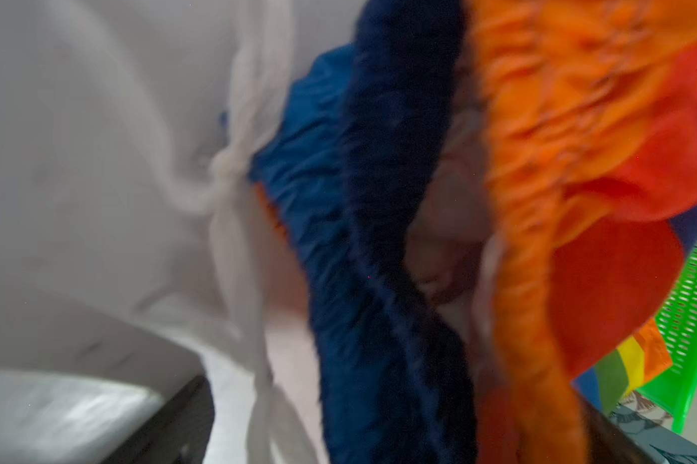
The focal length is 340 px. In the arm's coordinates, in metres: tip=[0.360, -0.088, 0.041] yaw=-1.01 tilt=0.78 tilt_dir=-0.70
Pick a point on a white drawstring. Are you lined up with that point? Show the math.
White drawstring: at (245, 312)
Going straight down, the gripper lands at: (305, 338)
Error right in the picture ~ -0.019 m
Error up in the picture ~ 0.017 m
Picture right, in the arm's axes = (cos(yaw), sin(yaw)) = (cos(-1.01), sin(-1.01)) = (0.532, -0.847)
Picture up, in the arm's axes = (-sin(yaw), cos(yaw)) = (0.847, 0.532)
Move = error right * picture right + error up * picture up = -0.019 * (0.532, -0.847) + 0.017 * (0.847, 0.532) = (0.004, 0.025) m
Goal = tip + move = (0.360, -0.088) + (0.004, 0.025) = (0.364, -0.063) m
Distance to move = sqrt(0.004**2 + 0.025**2) = 0.025 m
Lined up (within 0.02 m)? 0.025 >= 0.02, so no
